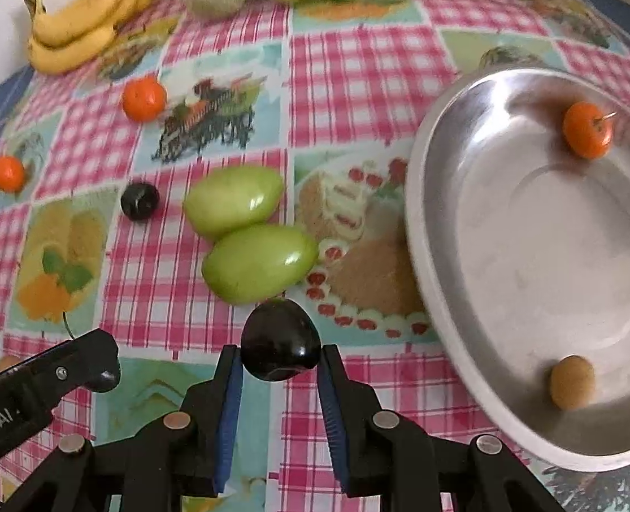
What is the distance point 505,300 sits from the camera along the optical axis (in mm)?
160

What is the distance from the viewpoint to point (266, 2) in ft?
0.893

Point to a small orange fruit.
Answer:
[587, 129]

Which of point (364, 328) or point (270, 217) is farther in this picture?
point (270, 217)

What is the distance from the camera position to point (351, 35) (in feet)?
0.796

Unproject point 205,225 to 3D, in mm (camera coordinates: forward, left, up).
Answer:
(168, 55, 16)

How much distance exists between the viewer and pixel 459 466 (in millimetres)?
68

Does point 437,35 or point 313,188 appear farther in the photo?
point 437,35

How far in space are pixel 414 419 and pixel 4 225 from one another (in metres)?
0.384

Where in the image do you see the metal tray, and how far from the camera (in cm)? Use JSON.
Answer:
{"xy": [424, 229], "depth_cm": 14.6}

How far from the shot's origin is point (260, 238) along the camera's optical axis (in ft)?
0.517

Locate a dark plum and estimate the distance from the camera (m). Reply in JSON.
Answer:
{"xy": [280, 341], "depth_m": 0.110}

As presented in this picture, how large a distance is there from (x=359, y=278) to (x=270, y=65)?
7.22 inches

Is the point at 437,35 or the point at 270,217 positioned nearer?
the point at 270,217

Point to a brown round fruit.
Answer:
[572,382]

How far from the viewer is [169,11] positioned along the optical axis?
0.324 m

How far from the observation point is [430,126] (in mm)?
163

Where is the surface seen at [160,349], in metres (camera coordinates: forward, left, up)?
(0.177, 0.087, -0.053)

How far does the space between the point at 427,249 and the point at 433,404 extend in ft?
0.242

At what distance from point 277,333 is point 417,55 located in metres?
0.231

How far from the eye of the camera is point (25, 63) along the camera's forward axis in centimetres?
38.9
